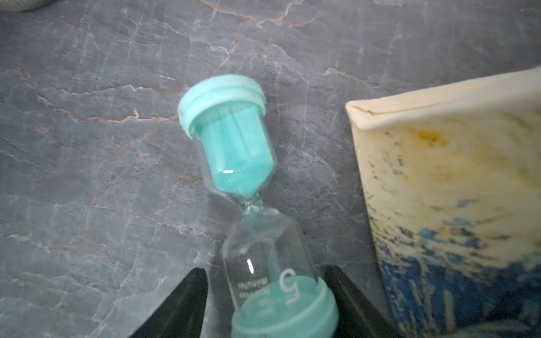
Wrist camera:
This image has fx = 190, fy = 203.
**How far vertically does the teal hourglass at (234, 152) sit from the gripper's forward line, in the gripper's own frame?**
up by 55 mm

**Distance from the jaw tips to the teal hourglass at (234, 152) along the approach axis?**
18 mm

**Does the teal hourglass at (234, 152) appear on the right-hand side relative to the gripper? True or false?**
false

